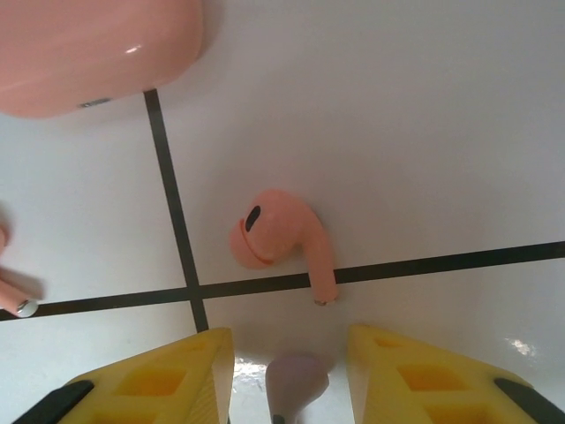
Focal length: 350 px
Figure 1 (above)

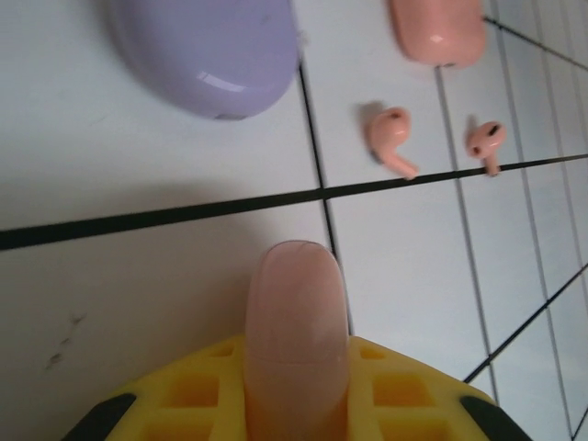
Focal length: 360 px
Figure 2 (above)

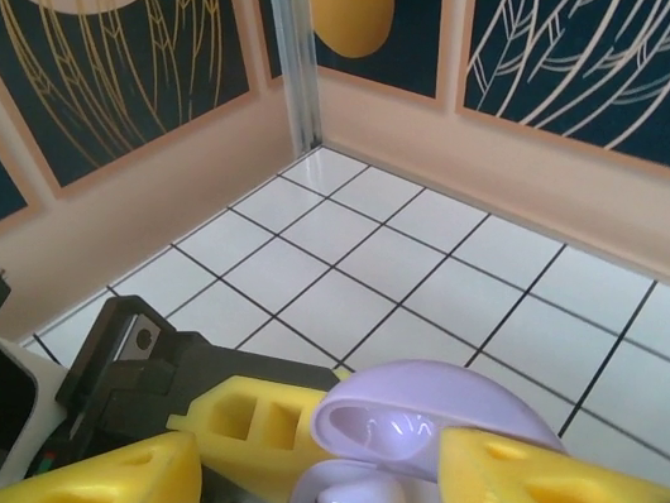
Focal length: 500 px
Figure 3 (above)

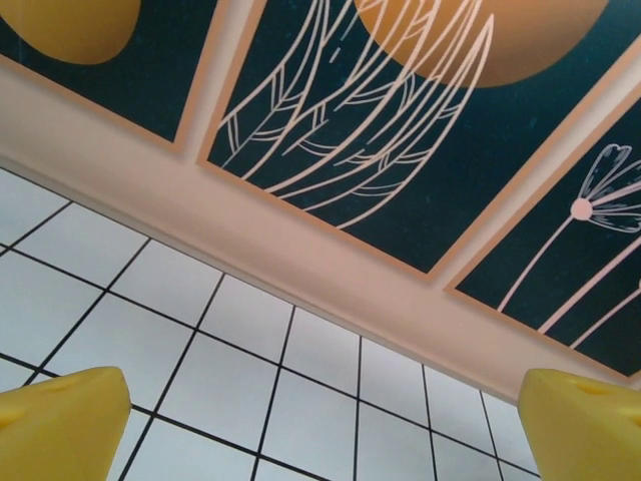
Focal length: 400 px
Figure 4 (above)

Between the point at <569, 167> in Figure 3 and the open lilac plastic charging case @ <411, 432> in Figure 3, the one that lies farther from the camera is the point at <569, 167> in Figure 3.
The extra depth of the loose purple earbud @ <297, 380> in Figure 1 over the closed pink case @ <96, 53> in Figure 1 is 2 cm.
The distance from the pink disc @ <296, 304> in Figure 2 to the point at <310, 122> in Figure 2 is 8 cm.
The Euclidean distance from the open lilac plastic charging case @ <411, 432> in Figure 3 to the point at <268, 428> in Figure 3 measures 3 cm.
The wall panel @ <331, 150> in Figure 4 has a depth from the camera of 44 cm.
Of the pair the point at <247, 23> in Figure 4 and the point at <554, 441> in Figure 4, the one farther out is the point at <247, 23> in Figure 4.
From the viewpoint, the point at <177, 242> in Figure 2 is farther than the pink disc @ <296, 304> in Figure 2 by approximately 2 cm.
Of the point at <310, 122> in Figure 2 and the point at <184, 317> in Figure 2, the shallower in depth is the point at <184, 317> in Figure 2.
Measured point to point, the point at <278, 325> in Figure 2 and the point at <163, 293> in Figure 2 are 3 cm apart.
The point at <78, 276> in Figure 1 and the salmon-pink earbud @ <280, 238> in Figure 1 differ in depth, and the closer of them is the salmon-pink earbud @ <280, 238> in Figure 1.
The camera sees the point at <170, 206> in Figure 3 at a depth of 72 cm.
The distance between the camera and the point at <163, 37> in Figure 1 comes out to 7 cm.
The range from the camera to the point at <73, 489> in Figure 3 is 7 cm.
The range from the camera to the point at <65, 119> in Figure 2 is 8 cm.
